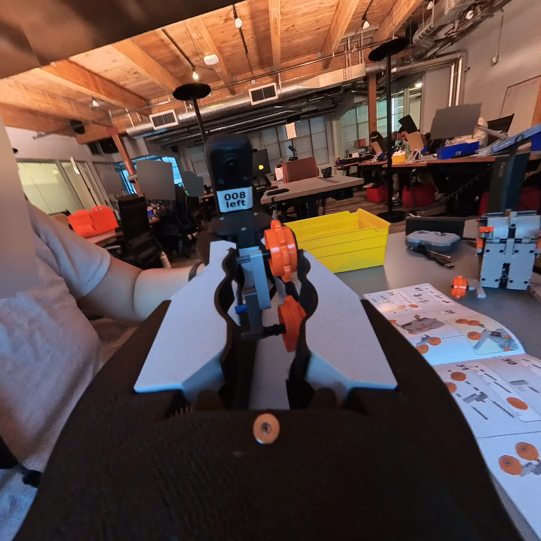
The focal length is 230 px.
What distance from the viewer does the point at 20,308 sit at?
251mm

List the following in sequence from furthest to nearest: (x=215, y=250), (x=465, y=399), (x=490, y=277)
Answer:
(x=490, y=277) > (x=465, y=399) > (x=215, y=250)

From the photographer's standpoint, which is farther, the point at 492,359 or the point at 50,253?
the point at 50,253

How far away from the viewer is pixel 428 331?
0.310 meters

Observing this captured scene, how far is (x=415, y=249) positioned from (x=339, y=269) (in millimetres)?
199

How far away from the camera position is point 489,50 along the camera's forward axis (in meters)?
4.643

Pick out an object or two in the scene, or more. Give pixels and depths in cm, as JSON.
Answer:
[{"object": "grey controller", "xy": [430, 241], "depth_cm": 53.7}, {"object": "yellow bin", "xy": [339, 237], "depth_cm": 50.6}]

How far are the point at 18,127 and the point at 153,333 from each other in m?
7.484

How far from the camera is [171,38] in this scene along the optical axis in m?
3.921

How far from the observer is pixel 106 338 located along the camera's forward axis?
1858mm

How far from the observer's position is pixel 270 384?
0.301 m

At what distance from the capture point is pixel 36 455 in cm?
23.1

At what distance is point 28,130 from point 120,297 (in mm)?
7415

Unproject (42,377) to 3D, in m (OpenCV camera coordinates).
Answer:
(-0.252, 0.119, 0.252)

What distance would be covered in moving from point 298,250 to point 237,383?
9.04 inches

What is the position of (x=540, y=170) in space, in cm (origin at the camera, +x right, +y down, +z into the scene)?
(261.0, -97.1, 219.4)

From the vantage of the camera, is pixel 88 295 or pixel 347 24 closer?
pixel 88 295

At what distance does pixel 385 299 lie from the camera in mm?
415
